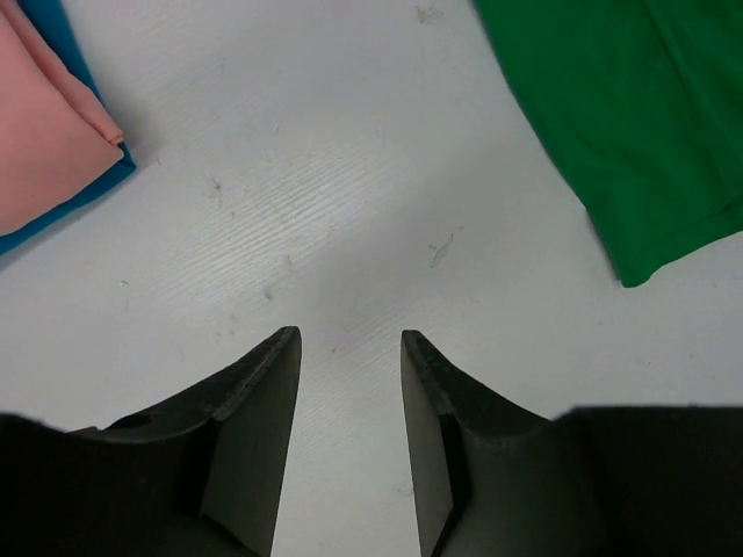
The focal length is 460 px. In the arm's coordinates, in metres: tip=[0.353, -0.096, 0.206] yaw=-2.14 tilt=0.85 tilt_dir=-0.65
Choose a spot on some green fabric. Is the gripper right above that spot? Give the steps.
Green fabric: pixel (628, 86)
Spot straight below the gripper: (336, 298)
Error right in the picture ≈ 0.215 m
Error up in the picture ≈ 0.158 m
Picture right, in the arm's axes = (cos(yaw), sin(yaw)) = (cos(-2.14), sin(-2.14)) = (-0.539, -0.842)
Picture up, in the arm's axes = (-sin(yaw), cos(yaw)) = (0.842, -0.539)
Move = error right · picture right + error up · picture up = 0.215 · (-0.539, -0.842) + 0.158 · (0.842, -0.539) = (0.017, -0.266) m
New position = tip + move = (0.353, -0.096) + (0.017, -0.266) = (0.370, -0.362) m
Distance to move = √(0.017² + (-0.266)²) = 0.267 m
Lined up (within 0.02 m)? 0.267 ≥ 0.02, so no
